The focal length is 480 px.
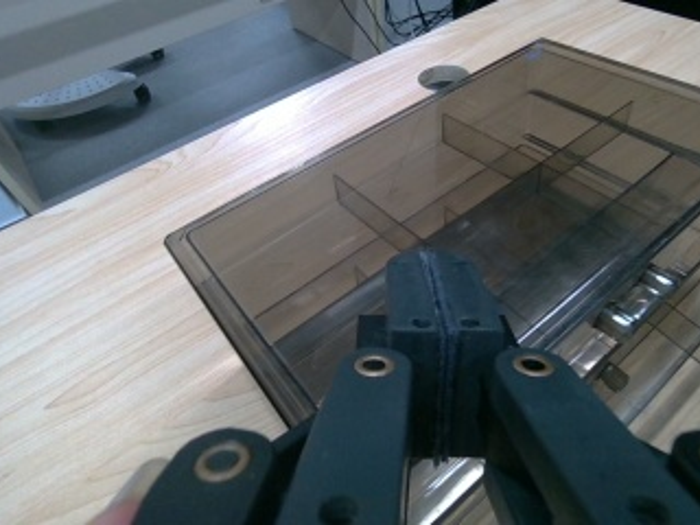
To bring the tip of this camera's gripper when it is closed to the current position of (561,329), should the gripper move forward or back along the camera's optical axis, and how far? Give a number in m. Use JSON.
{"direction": "forward", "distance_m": 0.024}

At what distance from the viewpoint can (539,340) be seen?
13.5 centimetres

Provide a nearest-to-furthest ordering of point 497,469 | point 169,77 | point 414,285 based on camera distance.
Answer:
point 497,469 → point 414,285 → point 169,77

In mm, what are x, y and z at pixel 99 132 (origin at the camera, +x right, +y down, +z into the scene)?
(-797, -415, 1554)

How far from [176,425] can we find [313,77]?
1.55m

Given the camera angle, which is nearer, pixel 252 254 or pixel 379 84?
pixel 252 254

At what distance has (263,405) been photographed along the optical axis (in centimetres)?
24.7

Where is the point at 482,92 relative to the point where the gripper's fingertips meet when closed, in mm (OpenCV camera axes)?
(56, -100, 142)

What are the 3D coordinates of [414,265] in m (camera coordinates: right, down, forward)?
(0.014, 0.001, 0.104)

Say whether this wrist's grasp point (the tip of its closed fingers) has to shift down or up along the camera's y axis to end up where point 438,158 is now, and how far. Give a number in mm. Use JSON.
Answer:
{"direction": "up", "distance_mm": 59}

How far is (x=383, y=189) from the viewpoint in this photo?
225 millimetres

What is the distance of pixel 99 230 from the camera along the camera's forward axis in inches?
14.07

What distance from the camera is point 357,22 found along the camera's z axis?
4.941 feet

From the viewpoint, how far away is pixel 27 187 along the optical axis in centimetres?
128.1

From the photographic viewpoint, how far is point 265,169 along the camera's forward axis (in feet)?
1.25

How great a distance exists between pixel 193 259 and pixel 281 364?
62mm

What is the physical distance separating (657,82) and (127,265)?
329 mm

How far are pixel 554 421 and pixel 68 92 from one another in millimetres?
1840

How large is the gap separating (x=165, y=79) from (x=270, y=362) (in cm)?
184.9

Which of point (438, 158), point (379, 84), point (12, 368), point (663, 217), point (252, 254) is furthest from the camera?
point (379, 84)

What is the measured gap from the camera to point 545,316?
14.0 centimetres

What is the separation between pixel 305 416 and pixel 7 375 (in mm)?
246

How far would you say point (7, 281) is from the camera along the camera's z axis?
0.33m

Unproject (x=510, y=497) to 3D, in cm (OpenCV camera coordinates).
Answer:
(2.3, 3.3, 6.5)

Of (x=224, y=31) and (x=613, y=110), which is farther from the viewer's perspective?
(x=224, y=31)

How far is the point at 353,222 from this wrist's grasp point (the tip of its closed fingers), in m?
0.10

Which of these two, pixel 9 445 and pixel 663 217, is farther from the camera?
pixel 9 445
